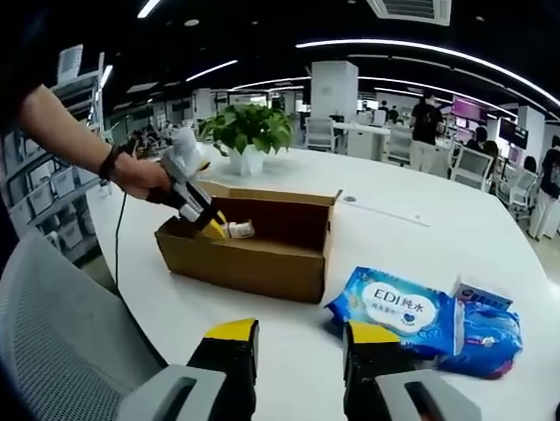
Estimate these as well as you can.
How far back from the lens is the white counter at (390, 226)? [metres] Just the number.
0.472
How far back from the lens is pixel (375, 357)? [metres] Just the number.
0.063
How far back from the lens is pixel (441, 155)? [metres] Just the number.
2.175
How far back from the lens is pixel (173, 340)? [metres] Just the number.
0.232
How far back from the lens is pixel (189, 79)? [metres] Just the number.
4.619
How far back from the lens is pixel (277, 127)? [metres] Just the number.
0.777
